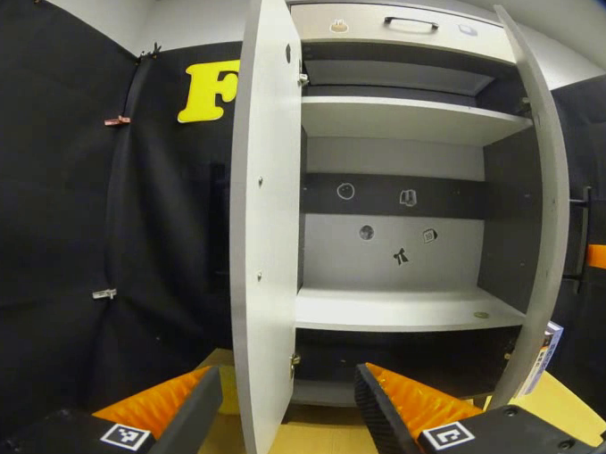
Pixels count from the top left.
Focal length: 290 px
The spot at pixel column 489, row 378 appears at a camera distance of 0.473 metres.
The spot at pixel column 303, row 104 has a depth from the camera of 0.503 metres.
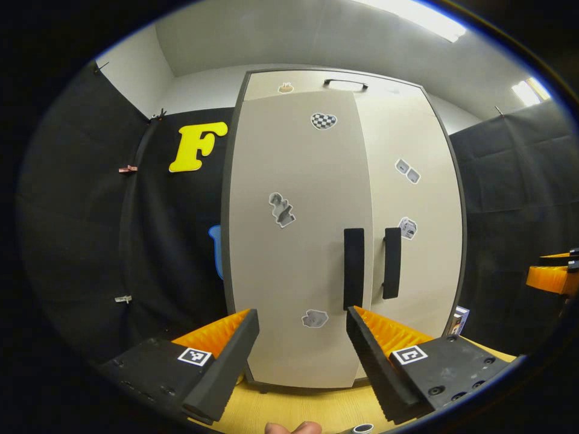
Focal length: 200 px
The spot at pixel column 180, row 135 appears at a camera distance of 0.847 metres.
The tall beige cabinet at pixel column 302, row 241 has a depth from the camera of 0.273 metres.
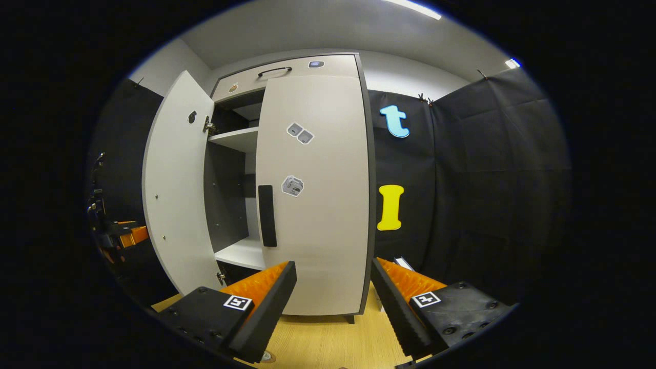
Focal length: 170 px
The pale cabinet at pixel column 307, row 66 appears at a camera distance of 0.361 metres.
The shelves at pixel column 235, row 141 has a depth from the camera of 0.470 metres.
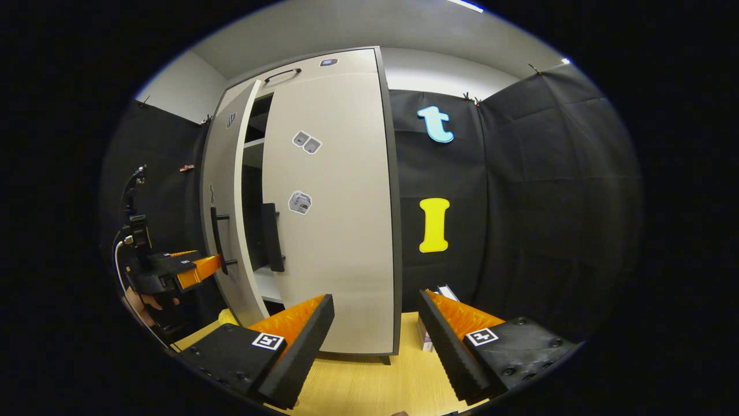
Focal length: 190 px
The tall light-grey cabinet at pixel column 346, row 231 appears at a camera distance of 0.324 metres.
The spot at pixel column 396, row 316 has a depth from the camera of 0.348 metres.
